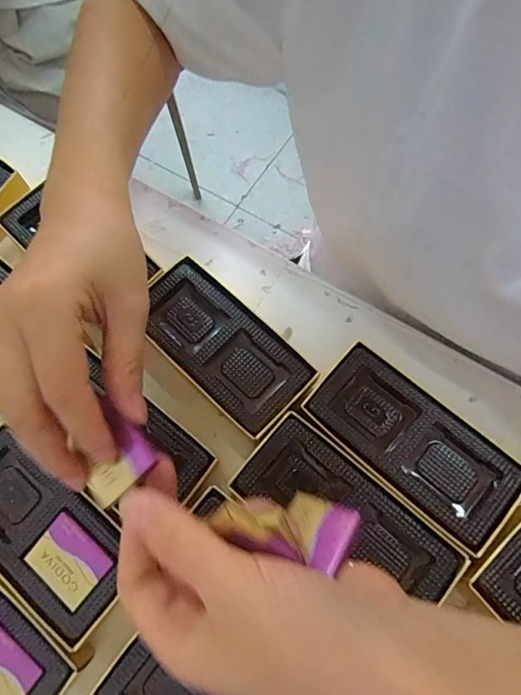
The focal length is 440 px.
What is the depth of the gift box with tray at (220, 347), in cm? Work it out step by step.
Endpoints: (153, 281), (286, 406)
Actual size ≈ 11.5 cm
Size in pixels = √((286 - 153)² + (406 - 281)²) = 183 px
Depth = focal length × actual size / size in pixels = 440 × 11.5 / 183 = 27.7 cm
